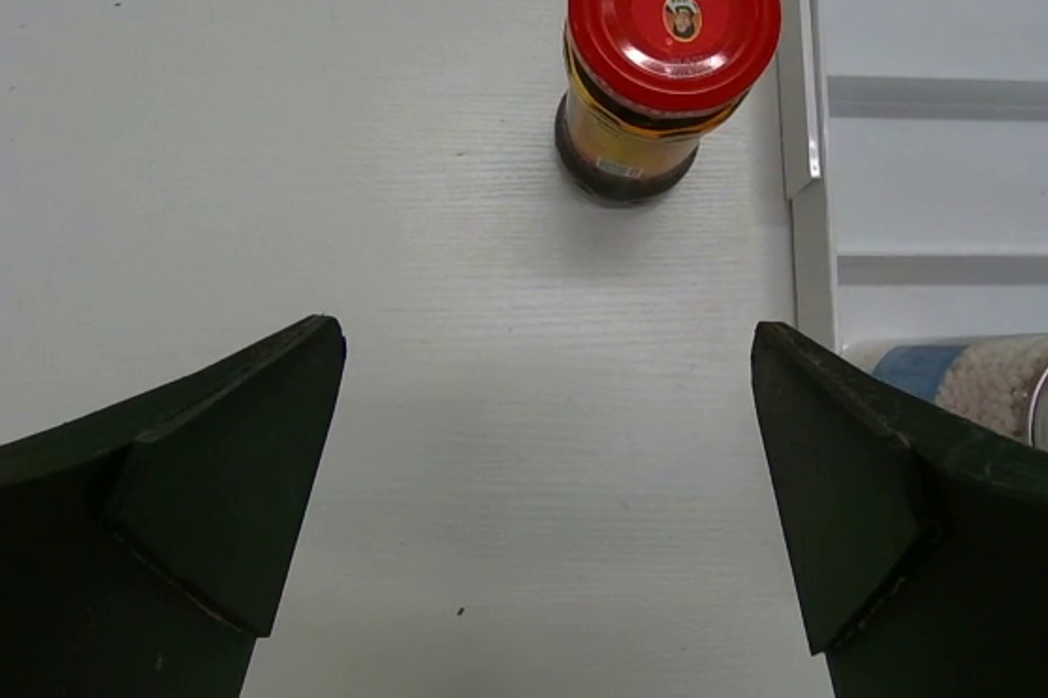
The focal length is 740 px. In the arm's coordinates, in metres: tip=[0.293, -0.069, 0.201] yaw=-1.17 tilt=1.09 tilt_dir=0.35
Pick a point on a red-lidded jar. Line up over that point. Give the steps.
Red-lidded jar: at (672, 2)
Going straight down, the gripper lands at: (522, 375)
Offset right in the image ≈ 0.040 m
Offset up in the image ≈ 0.105 m
Image right, in the arm's axes = (cos(yaw), sin(yaw)) = (cos(-1.17), sin(-1.17)) = (0.390, -0.921)
Image up, in the arm's axes = (-sin(yaw), cos(yaw)) = (0.921, 0.390)
Move = offset right × image right + offset up × image up = 0.040 × (0.390, -0.921) + 0.105 × (0.921, 0.390) = (0.112, 0.004) m
Goal = tip + move = (0.293, -0.069) + (0.112, 0.004) = (0.405, -0.065) m
Length of the move = √(0.112² + 0.004²) = 0.112 m
Lined up before the move (within 0.02 m)? 0.112 ≥ 0.02, so no
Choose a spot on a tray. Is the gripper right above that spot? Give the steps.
Tray: at (983, 63)
Going straight down, the gripper lands at: (522, 375)
Offset right in the image ≈ 0.225 m
Offset up in the image ≈ 0.152 m
Image right, in the arm's axes = (cos(yaw), sin(yaw)) = (cos(-1.17), sin(-1.17)) = (0.390, -0.921)
Image up, in the arm's axes = (-sin(yaw), cos(yaw)) = (0.921, 0.390)
Move = offset right × image right + offset up × image up = 0.225 × (0.390, -0.921) + 0.152 × (0.921, 0.390) = (0.228, -0.148) m
Goal = tip + move = (0.293, -0.069) + (0.228, -0.148) = (0.521, -0.217) m
Length of the move = √(0.228² + (-0.148)²) = 0.272 m
Lined up (within 0.02 m)? 0.272 ≥ 0.02, so no
